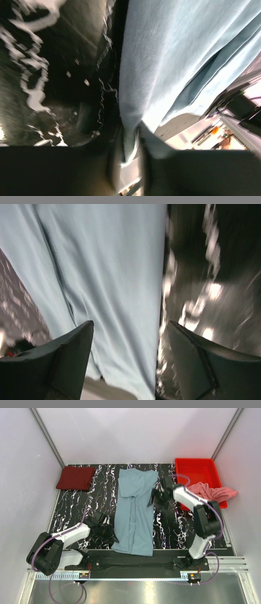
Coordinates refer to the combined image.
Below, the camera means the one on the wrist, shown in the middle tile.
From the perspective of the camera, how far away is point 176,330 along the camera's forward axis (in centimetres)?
12.7

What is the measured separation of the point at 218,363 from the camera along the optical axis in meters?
0.065

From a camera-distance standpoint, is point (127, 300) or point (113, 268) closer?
point (113, 268)

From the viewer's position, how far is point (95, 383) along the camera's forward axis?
0.451 meters

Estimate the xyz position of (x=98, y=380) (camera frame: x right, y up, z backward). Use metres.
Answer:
(-0.090, -0.206, -0.428)

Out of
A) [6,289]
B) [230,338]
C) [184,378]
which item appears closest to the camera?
[184,378]

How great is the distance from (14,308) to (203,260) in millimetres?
457

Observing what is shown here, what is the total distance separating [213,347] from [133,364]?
0.785 feet

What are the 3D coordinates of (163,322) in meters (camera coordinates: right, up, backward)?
(0.042, -0.025, -0.213)

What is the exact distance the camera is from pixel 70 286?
24.7 centimetres

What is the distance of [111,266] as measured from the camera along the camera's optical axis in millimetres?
193

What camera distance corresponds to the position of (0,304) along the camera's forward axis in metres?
0.435

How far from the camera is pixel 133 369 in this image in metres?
0.313

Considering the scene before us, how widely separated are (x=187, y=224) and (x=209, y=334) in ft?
0.417

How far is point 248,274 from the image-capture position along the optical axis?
0.138 meters

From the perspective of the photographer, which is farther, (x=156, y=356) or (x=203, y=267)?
(x=156, y=356)

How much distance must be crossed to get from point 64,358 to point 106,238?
0.135m
